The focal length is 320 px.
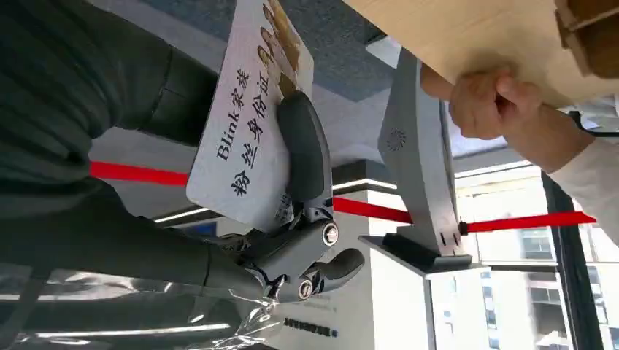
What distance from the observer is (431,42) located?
1.088 feet

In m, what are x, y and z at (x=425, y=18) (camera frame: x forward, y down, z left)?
(0.297, -0.151, -0.110)

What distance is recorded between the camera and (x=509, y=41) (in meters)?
0.332

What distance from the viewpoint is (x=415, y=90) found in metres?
1.267

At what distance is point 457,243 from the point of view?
1205 millimetres

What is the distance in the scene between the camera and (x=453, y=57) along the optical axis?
358 millimetres

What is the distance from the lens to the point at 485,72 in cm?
38.4

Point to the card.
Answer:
(249, 131)

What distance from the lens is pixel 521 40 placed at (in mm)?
329

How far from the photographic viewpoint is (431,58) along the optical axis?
358mm
